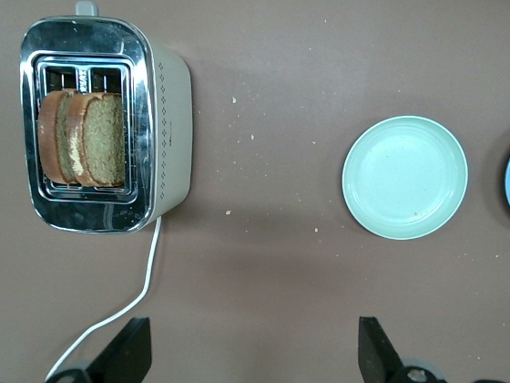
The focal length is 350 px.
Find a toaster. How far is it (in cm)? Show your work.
Location: (86, 52)
Opposite edges: (106, 17), (106, 232)
Apparent size = 232 - 17 = 215 px
True size ≈ 24.3 cm
Depth = focal length * true size / apparent size = 350 * 24.3 / 215 = 39.6 cm
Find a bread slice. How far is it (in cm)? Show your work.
Location: (53, 148)
Opposite edges: (56, 91), (56, 181)
Apparent size = 181 - 91 = 90 px
True size ≈ 9.8 cm
Depth = focal length * true size / apparent size = 350 * 9.8 / 90 = 38.1 cm
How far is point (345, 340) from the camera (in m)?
0.63
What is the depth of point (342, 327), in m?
0.62
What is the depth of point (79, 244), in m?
0.61
